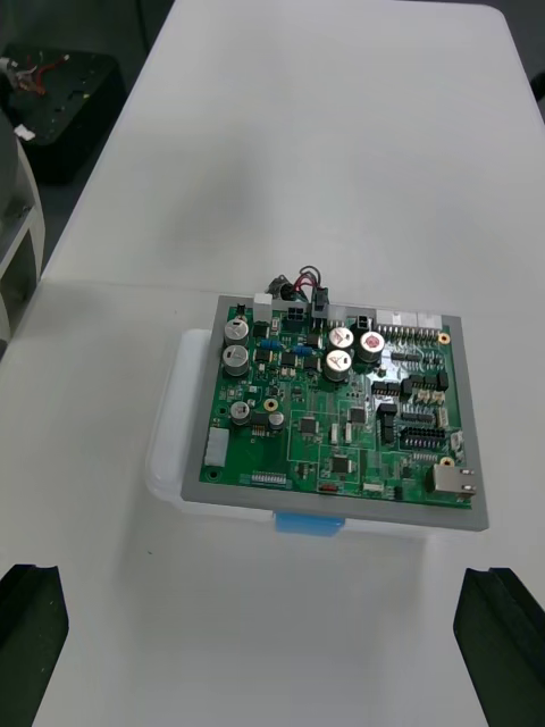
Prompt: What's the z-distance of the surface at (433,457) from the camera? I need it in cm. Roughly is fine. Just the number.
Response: 29

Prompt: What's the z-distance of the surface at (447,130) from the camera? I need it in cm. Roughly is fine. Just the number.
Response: 74

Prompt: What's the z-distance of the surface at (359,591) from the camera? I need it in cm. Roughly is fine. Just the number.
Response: 38

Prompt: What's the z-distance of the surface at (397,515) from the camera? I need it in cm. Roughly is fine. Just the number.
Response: 27

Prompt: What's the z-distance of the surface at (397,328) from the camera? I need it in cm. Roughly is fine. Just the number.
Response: 33

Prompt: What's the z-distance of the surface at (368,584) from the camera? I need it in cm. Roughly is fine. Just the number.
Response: 39

